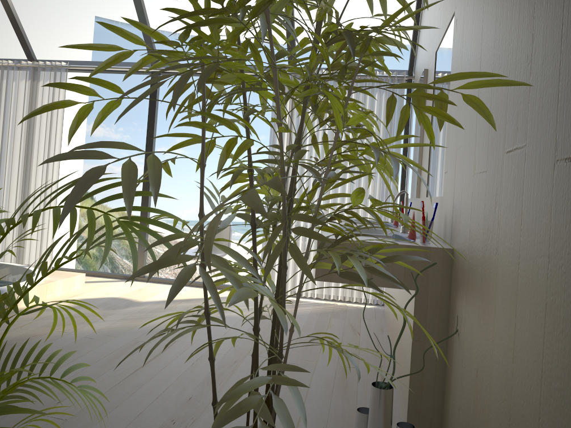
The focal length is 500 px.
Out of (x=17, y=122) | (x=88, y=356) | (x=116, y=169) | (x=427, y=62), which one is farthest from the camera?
(x=116, y=169)

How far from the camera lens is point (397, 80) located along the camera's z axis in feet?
14.5

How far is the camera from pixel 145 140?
14485mm

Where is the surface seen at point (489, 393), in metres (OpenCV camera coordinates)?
(0.53, 0.46, 1.32)

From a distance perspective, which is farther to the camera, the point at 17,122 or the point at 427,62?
the point at 17,122

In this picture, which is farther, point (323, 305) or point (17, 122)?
point (17, 122)

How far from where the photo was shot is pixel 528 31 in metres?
1.14

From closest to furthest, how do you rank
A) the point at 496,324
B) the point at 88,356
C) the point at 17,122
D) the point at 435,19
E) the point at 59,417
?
the point at 496,324 < the point at 59,417 < the point at 88,356 < the point at 435,19 < the point at 17,122

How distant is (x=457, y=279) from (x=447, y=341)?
29 cm

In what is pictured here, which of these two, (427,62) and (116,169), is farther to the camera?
(116,169)

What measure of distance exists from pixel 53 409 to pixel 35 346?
3.50 ft

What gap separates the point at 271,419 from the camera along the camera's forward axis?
774 mm

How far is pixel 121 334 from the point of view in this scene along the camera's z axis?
3.16 meters

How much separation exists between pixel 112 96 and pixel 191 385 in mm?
13052

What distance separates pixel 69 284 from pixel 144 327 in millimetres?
1240

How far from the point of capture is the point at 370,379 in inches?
106

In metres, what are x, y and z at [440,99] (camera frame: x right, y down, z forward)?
(0.25, -0.18, 0.79)

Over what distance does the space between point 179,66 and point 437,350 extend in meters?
1.65

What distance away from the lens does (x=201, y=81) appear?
25.7 inches

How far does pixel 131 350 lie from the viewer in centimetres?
288

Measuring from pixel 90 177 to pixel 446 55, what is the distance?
7.34 ft

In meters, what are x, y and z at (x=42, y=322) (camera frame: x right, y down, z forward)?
(-1.58, 0.70, 3.31)

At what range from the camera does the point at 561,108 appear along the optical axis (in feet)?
3.03
